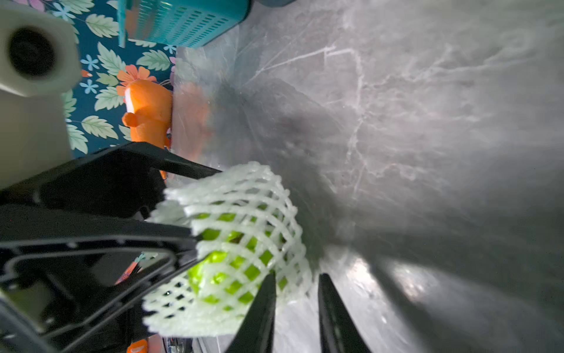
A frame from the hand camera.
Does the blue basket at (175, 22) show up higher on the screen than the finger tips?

Yes.

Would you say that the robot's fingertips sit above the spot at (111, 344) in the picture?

Yes.

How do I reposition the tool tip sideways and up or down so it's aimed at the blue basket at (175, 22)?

13.8 cm to the left and 13.1 cm up.

